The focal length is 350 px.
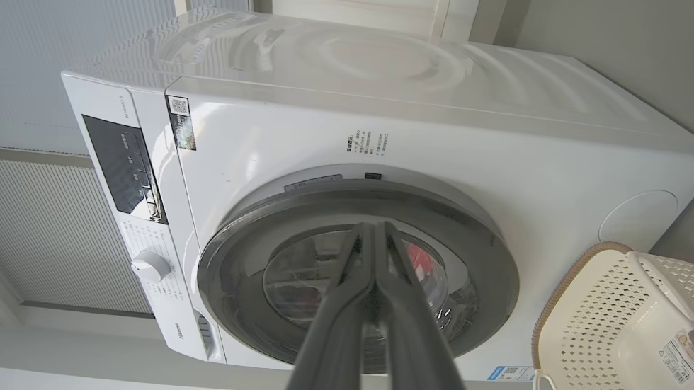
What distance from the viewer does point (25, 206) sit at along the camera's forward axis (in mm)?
1817

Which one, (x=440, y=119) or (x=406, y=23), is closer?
(x=440, y=119)

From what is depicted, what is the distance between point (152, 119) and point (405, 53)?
0.444 metres

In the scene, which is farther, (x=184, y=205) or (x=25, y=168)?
(x=25, y=168)

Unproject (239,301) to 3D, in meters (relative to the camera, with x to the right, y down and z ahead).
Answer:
(-0.169, 0.167, 0.545)

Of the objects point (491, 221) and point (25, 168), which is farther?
point (25, 168)

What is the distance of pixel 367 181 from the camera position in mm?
403

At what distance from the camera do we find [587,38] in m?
0.739

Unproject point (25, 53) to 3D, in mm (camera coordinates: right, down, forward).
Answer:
(-1235, -545, 1350)

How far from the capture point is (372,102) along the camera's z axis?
42.8 cm

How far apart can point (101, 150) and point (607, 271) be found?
0.719 metres

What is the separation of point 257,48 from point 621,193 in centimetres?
57.5

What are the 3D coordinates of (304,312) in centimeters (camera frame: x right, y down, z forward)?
(-7.9, 21.5, 63.3)

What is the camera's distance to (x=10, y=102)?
1.474m

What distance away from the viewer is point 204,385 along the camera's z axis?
2.011 meters

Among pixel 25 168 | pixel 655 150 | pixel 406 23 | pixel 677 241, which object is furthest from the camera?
pixel 25 168

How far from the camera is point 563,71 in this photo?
0.668 meters

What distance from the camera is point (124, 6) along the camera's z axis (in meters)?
1.236

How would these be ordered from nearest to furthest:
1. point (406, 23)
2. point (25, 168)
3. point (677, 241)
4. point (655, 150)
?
point (655, 150), point (677, 241), point (406, 23), point (25, 168)

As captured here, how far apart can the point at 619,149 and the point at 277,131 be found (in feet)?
1.350

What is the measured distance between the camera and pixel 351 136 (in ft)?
1.352

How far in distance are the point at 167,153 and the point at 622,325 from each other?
72.7 cm

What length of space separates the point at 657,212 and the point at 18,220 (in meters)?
2.618
